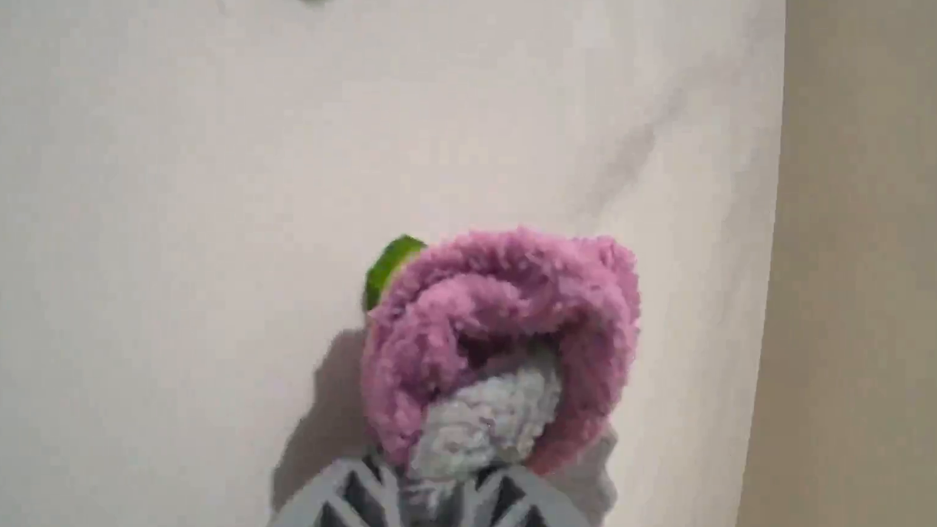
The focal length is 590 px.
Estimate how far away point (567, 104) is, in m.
0.19
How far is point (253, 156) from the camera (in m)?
0.10
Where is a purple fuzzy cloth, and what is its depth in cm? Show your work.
Position in the image: (462, 309)
Edges: (365, 344), (633, 355)
Size in pixels = sqrt((633 - 365)^2 + (355 - 344)^2) = 268 px
Actual size ≈ 5.1 cm
Depth = focal length * actual size / size in pixels = 590 * 5.1 / 268 = 11.2 cm
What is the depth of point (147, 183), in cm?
8.2
